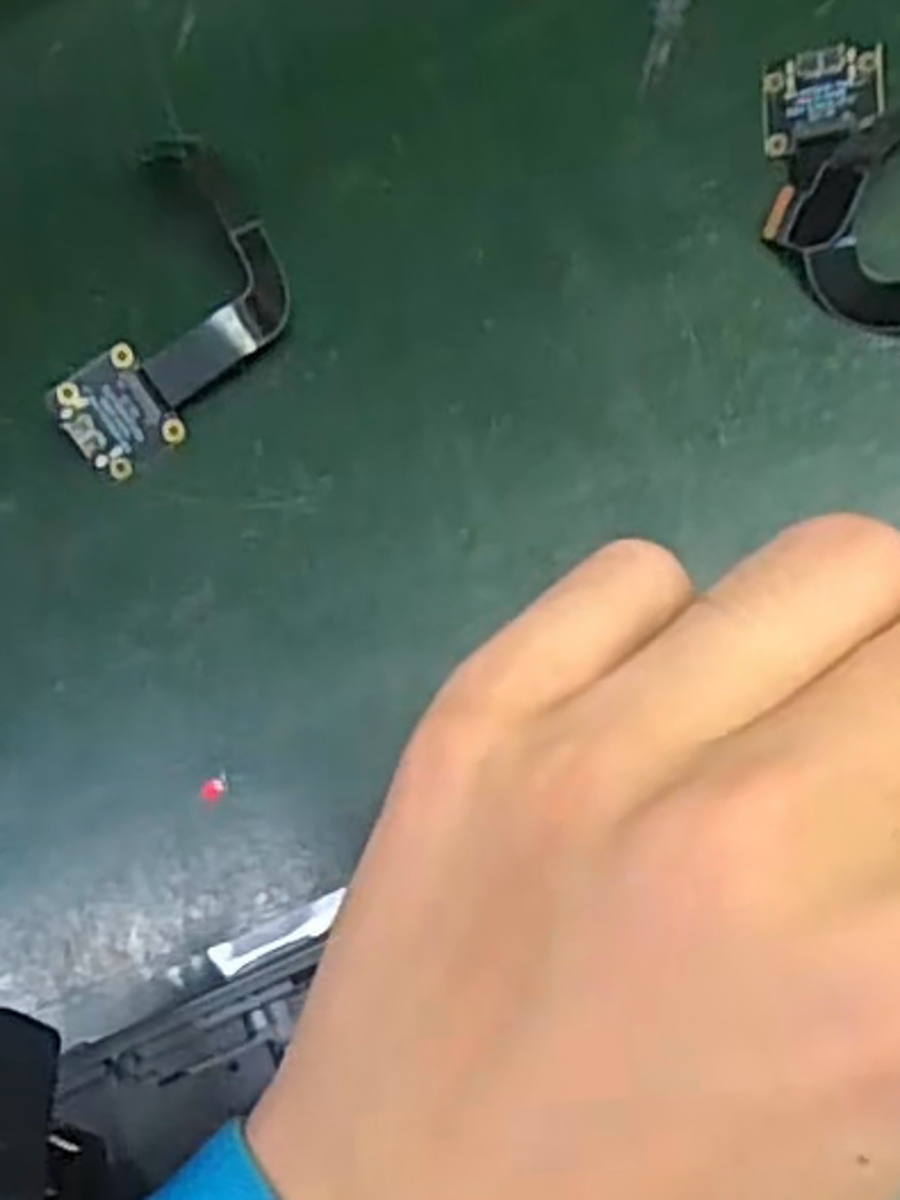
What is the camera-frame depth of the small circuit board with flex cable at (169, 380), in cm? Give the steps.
Edges: (218, 157), (93, 469)
Physical size parallel to the image plane ≈ 6.4 cm
Size in pixels = √((218 - 93)² + (469 - 157)²) = 336 px
Focal length ≈ 1280 px
Distance = focal length · physical size / size in pixels = 1280 · 6.4 / 336 = 24.4 cm
